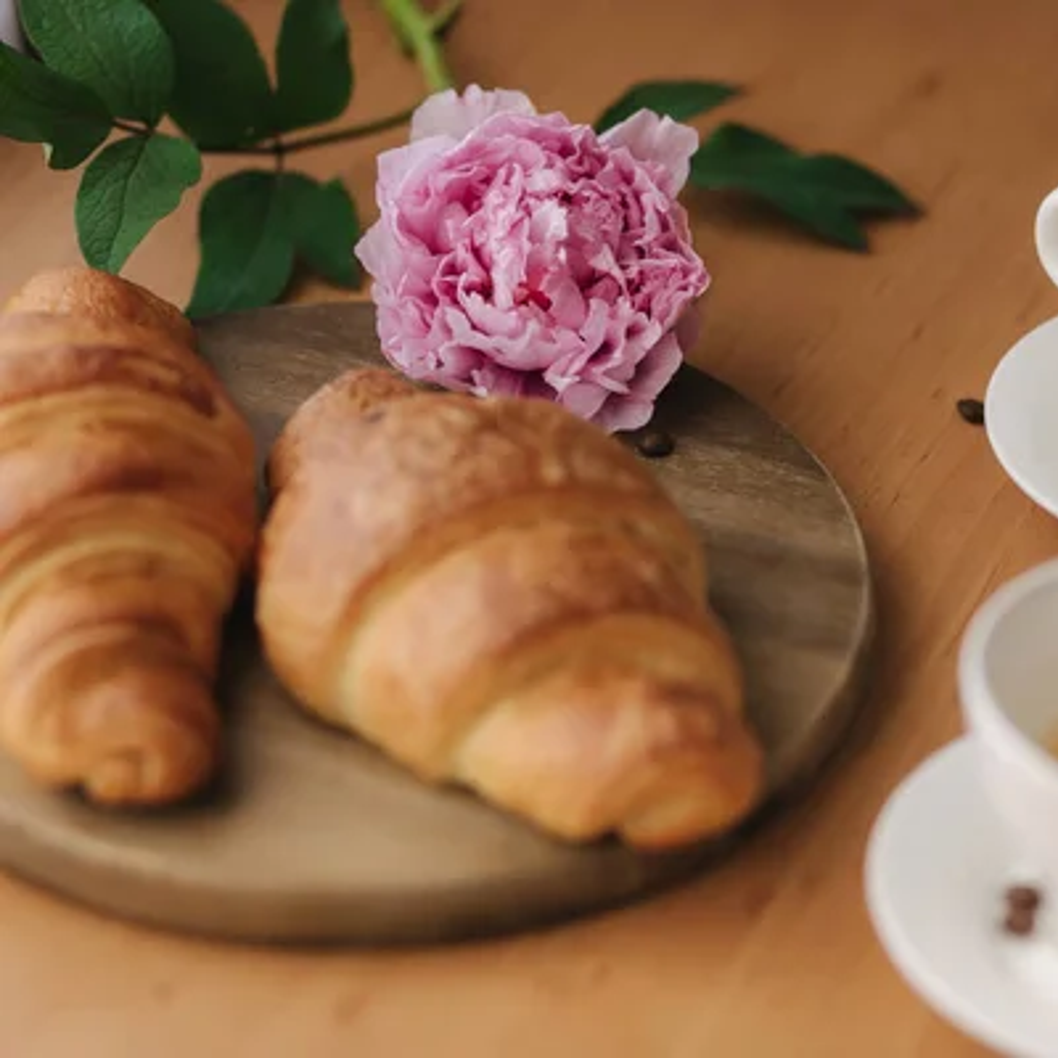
Q: longest dimension the croissant near (506, 609)
A: ~13.3 centimeters
Q: how wide would u say the pink peony flower near (535, 255) is
A: ~9.3 centimeters
Q: To pick up the croissant near (506, 609), how wide is it across?
A: ~8.5 centimeters
Q: Is the croissant near (506, 609) farther from the camera than the pink peony flower near (535, 255), or is it the other way around?
A: The pink peony flower
